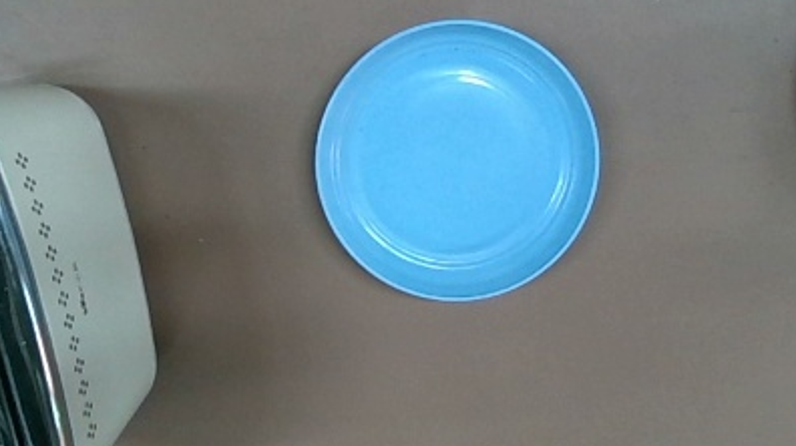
Of two statements, 'the toaster at (75, 256) is left of the centre' and 'the toaster at (75, 256) is right of the centre', which is true, the second or the first? the first
A crop window starts centred on the image; to bring it closer to the toaster at (75, 256), should it slide right or left? left
